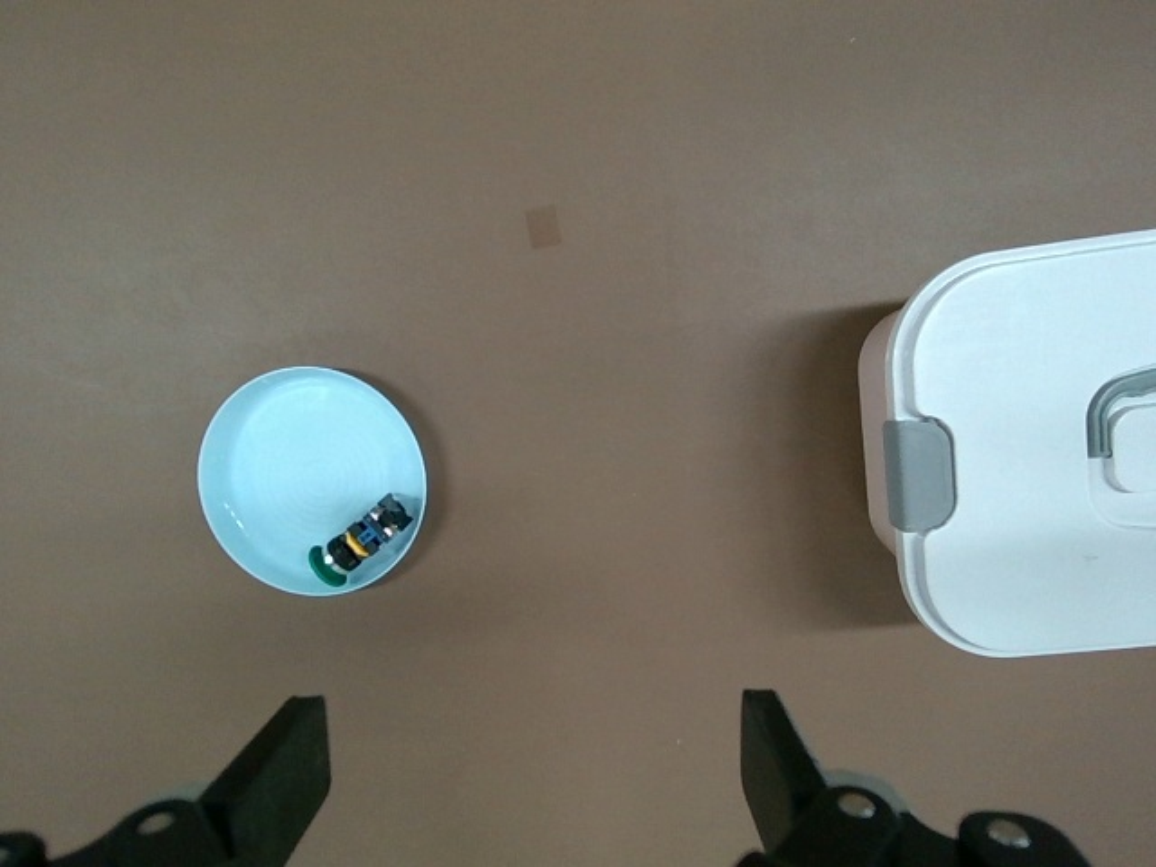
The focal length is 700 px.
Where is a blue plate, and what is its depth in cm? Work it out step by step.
Position in the image: (280, 479)
Opposite edges: (197, 482), (427, 482)
Span in the image = 427 - 197 = 230 px
Physical span ~ 18.6 cm
Distance = focal length * physical span / span in the image = 700 * 18.6 / 230 = 56.6 cm
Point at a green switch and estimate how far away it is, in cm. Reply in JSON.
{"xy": [367, 539], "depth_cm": 53.6}
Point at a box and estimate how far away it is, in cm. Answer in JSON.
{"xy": [1030, 470], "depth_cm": 39.3}
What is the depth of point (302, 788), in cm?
13.7
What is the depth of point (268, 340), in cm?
56.1
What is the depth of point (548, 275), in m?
0.54
